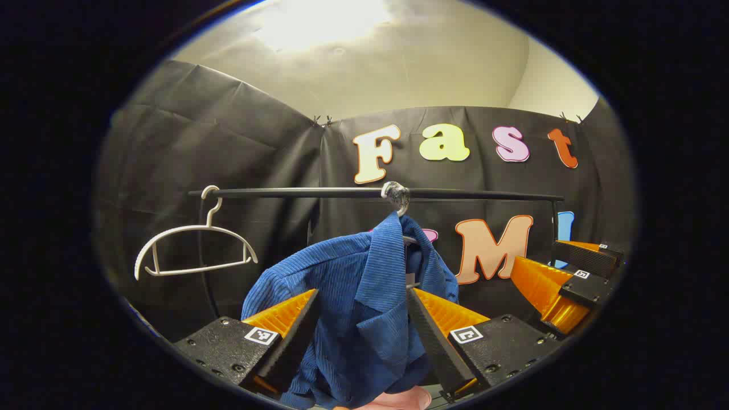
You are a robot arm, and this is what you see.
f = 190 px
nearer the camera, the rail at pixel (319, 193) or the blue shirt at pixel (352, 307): the blue shirt
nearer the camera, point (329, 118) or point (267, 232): point (267, 232)
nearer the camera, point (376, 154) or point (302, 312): point (302, 312)
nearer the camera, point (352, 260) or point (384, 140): point (352, 260)
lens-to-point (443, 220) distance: 66 centimetres
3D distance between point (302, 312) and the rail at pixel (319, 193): 20 centimetres
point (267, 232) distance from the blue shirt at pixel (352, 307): 68 centimetres
